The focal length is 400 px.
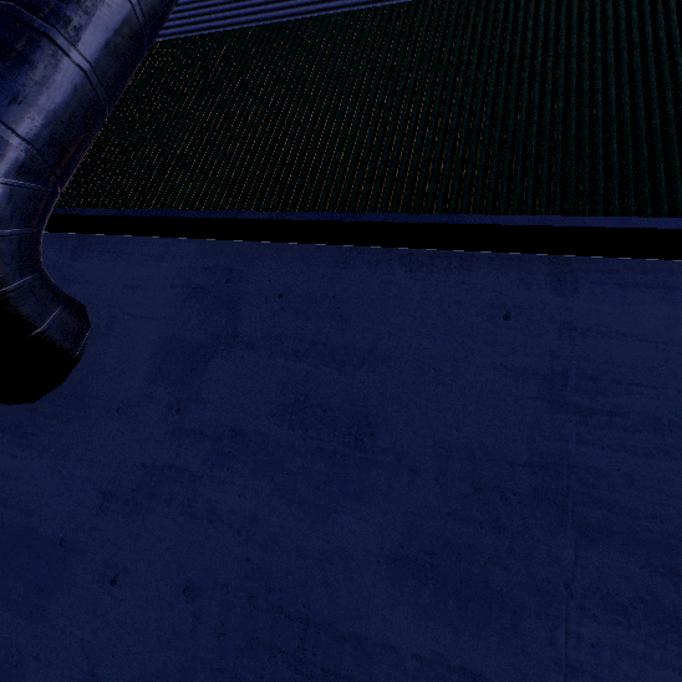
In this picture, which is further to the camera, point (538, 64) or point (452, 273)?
point (538, 64)

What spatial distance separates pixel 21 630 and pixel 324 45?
17.6 ft

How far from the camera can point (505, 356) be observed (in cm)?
237

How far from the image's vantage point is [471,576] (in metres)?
1.97

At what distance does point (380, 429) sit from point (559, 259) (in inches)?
60.6

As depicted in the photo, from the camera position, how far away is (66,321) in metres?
2.95

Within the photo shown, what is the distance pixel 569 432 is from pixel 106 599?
2.76 metres

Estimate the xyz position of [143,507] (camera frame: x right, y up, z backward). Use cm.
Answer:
(-125, -104, -246)

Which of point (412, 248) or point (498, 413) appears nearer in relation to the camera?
point (498, 413)

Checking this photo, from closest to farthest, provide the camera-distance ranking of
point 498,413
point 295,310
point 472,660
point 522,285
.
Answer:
point 472,660 < point 498,413 < point 522,285 < point 295,310

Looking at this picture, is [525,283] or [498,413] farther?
[525,283]

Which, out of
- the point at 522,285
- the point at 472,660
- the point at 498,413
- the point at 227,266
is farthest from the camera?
the point at 227,266

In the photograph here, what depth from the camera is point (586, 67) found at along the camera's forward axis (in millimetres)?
3137

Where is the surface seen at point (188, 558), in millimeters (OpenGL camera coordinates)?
(-886, -1255, -2281)

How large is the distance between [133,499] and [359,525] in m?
1.46

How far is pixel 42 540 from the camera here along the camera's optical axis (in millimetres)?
2515

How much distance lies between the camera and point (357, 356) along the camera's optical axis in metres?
2.57

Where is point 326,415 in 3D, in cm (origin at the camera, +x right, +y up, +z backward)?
(-9, -45, -245)

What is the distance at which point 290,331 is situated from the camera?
9.03ft

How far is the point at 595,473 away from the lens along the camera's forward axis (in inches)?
80.4

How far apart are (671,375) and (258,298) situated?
2.50m

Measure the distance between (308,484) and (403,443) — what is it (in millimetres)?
602

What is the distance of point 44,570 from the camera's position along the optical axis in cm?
243
